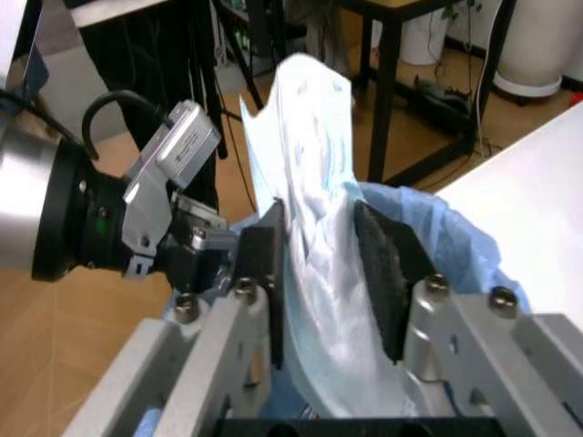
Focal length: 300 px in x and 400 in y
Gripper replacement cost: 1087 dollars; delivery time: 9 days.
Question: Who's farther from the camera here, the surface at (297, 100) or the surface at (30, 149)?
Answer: the surface at (30, 149)

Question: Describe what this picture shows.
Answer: A gripper holds a crumpled, pale piece of thin material above a bin lined with a blue bag, with another robot arm at the left and furniture in the background.

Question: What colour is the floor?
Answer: Orange-brown

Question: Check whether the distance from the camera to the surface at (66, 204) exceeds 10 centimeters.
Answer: yes

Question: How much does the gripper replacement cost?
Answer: The gripper replacement costs 1087 dollars.

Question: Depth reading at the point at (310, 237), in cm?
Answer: about 13.5 centimeters

